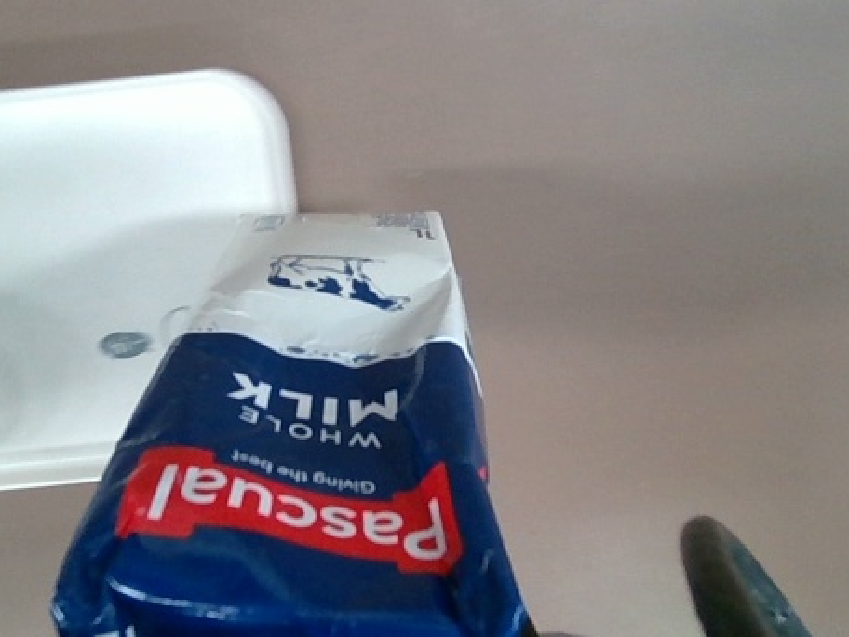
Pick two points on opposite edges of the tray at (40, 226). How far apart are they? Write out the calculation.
Actual size ≈ 22.3 cm
Edges: (11, 91), (50, 484)
Apparent size = √((50 - 11)² + (484 - 91)²) = 395 px
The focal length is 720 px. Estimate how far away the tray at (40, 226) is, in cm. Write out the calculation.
Depth = focal length · actual size / apparent size = 720 · 22.3 / 395 = 40.6 cm
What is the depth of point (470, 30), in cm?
34.5
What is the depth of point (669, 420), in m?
0.433
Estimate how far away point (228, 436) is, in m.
0.131
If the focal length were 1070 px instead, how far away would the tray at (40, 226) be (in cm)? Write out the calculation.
Depth = focal length · actual size / apparent size = 1070 · 22.3 / 395 = 60.4 cm
